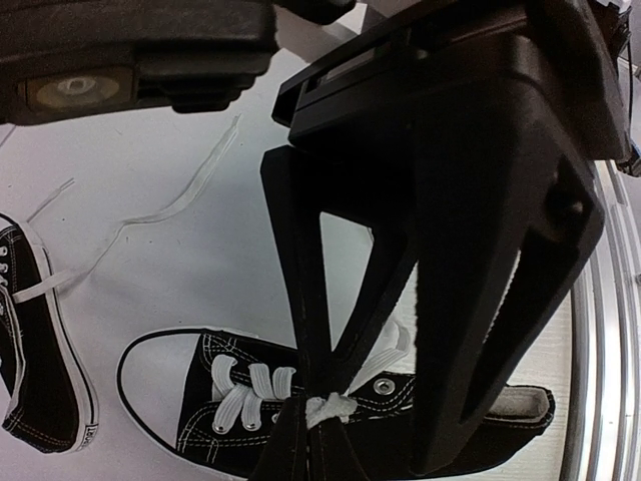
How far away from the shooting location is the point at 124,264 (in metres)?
0.249

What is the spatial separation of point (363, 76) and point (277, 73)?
0.334 metres

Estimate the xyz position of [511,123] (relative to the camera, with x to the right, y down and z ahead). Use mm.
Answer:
(27, -15, 39)

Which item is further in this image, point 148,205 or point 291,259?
point 148,205

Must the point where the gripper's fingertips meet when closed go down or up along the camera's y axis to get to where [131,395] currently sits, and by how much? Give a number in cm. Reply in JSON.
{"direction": "down", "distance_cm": 4.1}

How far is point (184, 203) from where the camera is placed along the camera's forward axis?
276mm

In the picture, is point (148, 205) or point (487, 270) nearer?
point (487, 270)

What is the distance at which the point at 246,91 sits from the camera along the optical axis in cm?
34.9

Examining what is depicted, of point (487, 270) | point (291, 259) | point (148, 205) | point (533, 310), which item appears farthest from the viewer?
point (148, 205)

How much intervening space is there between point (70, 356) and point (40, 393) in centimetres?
4.2

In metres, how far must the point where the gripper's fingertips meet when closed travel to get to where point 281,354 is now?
0.093

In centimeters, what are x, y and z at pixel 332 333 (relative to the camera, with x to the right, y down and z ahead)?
(1.4, 6.6, 22.2)

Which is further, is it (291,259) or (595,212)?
(291,259)

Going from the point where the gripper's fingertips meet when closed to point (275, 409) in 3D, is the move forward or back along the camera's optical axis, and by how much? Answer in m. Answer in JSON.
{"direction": "forward", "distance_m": 0.061}

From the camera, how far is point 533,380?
0.638 ft

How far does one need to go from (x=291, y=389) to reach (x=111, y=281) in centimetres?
18.1

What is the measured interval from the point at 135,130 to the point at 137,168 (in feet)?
0.202

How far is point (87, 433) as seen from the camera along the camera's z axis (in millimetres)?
169

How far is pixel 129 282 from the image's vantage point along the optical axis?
0.241 m

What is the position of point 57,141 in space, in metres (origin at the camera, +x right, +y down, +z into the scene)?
(-0.317, -0.115, 0.333)

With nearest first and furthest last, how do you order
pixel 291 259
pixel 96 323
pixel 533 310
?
pixel 533 310 < pixel 291 259 < pixel 96 323

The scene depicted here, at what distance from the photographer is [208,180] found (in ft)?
0.943

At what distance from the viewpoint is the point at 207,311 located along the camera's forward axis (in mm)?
230

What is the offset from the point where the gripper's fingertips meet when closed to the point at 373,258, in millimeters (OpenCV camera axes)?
(22, -43, 32)

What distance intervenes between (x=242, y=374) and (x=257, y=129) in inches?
9.18

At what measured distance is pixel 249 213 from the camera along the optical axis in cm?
26.9

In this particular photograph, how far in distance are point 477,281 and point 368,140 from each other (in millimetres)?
46
